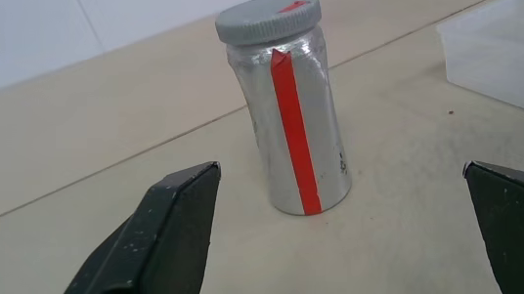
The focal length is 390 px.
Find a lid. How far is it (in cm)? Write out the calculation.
Location: (268, 17)
Edge pixels: (217, 32), (320, 6)
Size in the image = sqrt((320 - 217)^2 + (32 - 6)^2) = 106 px
Actual size ≈ 4.5 cm
Depth = focal length * actual size / size in the image = 390 * 4.5 / 106 = 16.6 cm
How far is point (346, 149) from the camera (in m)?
0.242
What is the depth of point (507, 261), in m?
0.083
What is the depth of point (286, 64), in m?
0.163
